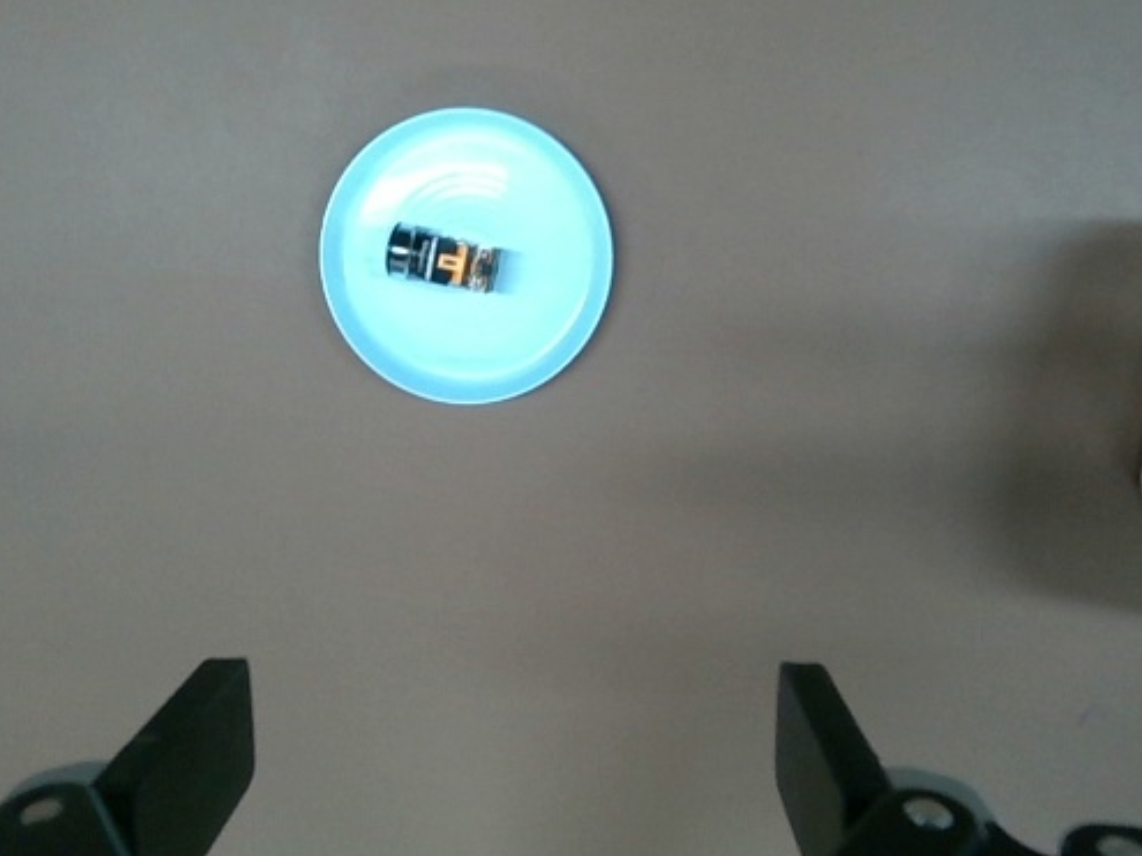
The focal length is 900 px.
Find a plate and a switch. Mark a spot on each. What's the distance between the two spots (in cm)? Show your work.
Plate: at (545, 326), depth ≈ 58.2 cm
Switch: at (444, 259), depth ≈ 55.0 cm
Difference across the image ≈ 7.3 cm
Depth difference = 58.2 − 55.0 = 3.2 cm
Straight-line distance = √(difference across the image² + depth difference²) = √(7.3² + 3.2²) = 8.0 cm
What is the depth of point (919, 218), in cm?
57.1
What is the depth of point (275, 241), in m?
0.585
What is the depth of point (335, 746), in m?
0.637
